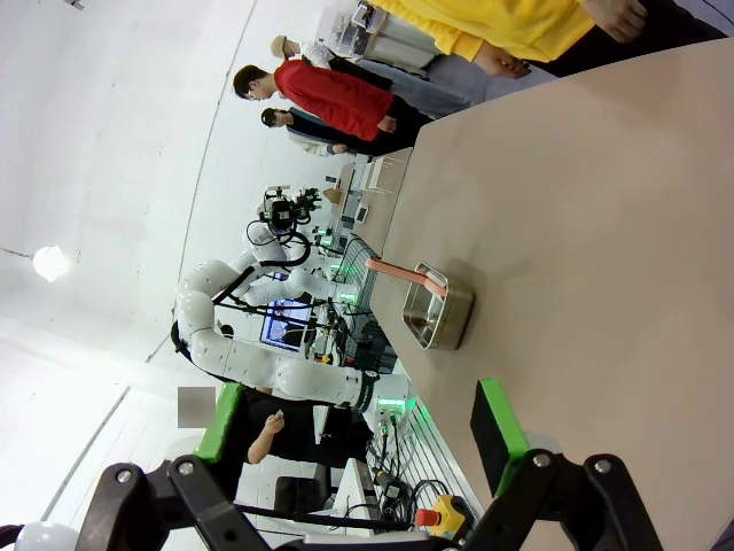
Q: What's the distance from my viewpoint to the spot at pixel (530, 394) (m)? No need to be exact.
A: 0.46 m
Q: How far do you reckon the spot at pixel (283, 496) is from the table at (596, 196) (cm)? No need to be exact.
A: 315 cm
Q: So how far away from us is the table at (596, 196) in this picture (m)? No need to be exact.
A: 0.42 m
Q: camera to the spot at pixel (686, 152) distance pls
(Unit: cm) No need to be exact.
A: 30 cm
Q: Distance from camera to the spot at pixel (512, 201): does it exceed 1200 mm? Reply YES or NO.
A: NO
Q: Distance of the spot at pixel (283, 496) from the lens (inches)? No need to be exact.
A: 113 in
